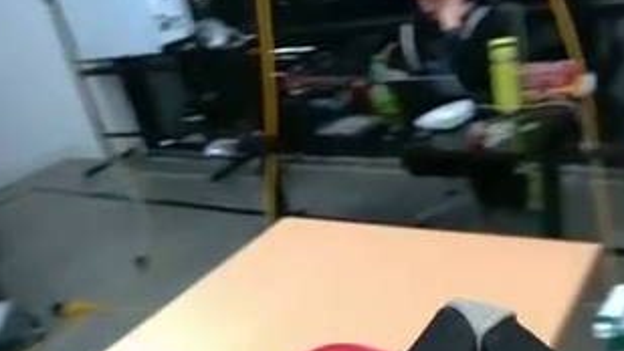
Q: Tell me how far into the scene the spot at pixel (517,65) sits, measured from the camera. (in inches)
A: 84.5 in
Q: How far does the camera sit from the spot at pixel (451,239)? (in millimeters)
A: 1267 mm
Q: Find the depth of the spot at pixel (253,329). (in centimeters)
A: 110.6 cm
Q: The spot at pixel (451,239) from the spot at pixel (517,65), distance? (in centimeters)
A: 108.9 cm
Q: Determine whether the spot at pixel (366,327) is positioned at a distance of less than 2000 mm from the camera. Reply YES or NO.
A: YES
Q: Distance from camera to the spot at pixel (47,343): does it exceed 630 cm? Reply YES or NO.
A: NO
